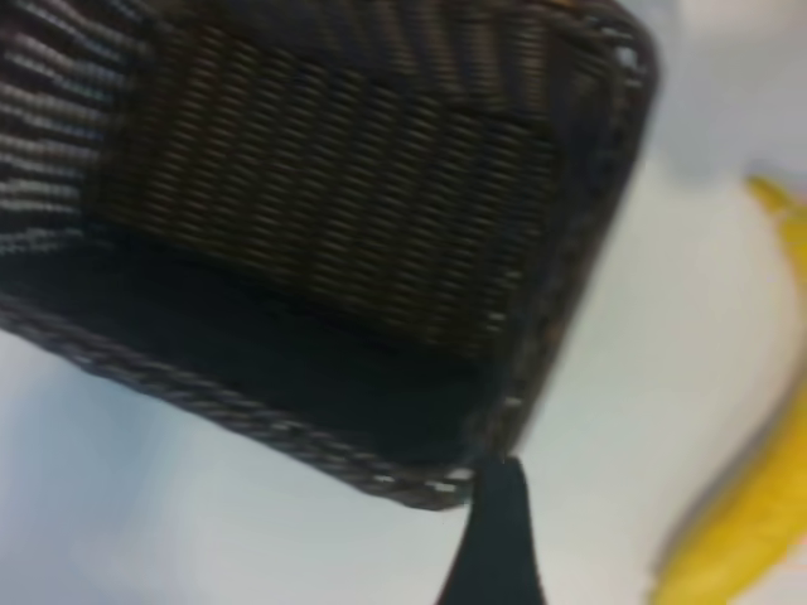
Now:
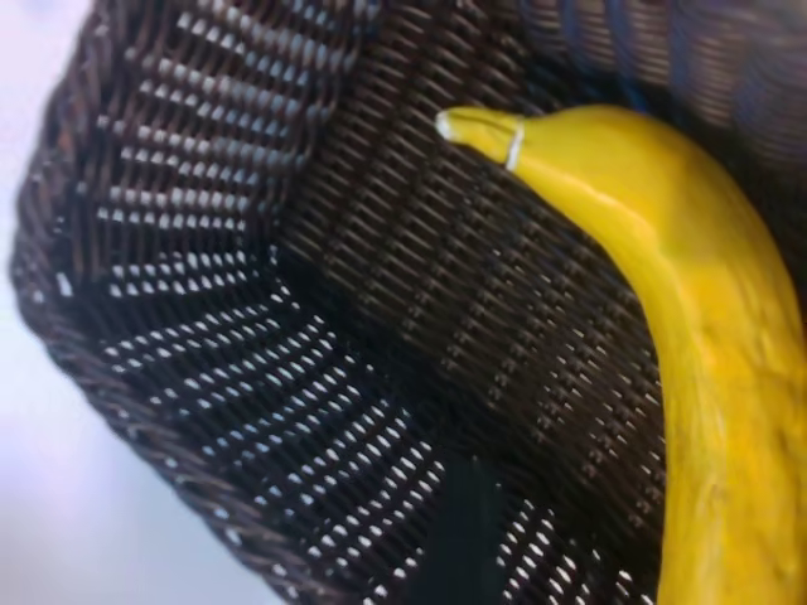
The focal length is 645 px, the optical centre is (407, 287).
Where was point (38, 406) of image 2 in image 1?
out of view
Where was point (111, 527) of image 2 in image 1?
out of view
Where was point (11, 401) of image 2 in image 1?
out of view
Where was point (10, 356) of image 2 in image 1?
out of view
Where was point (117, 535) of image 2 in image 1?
[40, 510]
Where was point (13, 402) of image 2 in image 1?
out of view
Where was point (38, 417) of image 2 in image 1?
out of view
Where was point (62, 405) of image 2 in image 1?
out of view
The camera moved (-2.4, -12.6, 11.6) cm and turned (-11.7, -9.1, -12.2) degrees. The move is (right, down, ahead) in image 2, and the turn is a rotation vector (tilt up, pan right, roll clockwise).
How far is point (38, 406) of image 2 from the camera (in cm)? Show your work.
In image 1: out of view, so can't triangulate
Estimated depth ≈ 37.2 cm
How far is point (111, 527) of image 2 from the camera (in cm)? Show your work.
In image 1: out of view, so can't triangulate
Estimated depth ≈ 35.2 cm
